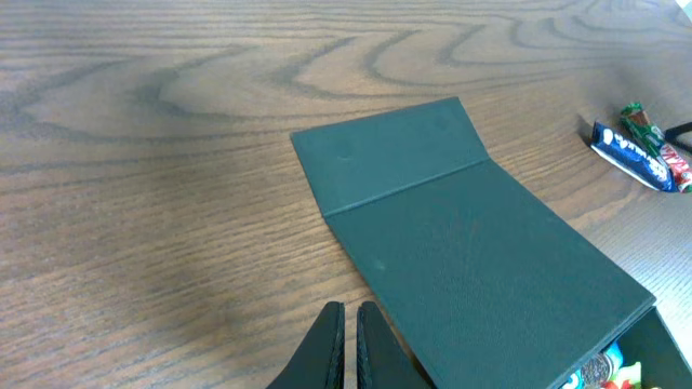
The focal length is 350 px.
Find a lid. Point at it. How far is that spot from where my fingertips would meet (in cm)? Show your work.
Where the fingertips would meet: pixel (345, 319), depth ≈ 9.5 cm
Lid: pixel (508, 300), depth ≈ 24.9 cm
Ahead = object depth - fingertip depth = 24.9 - 9.5 = 15.4 cm
Right of the fingertips ≈ 11.5 cm
Down from the fingertips ≈ 4.2 cm
Straight-line distance = √(ahead² + right² + down²) = √(15.4² + 11.5² + 4.2²) = 19.7 cm
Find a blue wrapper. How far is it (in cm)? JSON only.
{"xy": [611, 145], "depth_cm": 43.0}
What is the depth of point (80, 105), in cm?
24.9
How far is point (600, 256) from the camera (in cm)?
28.9
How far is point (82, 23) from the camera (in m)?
0.269
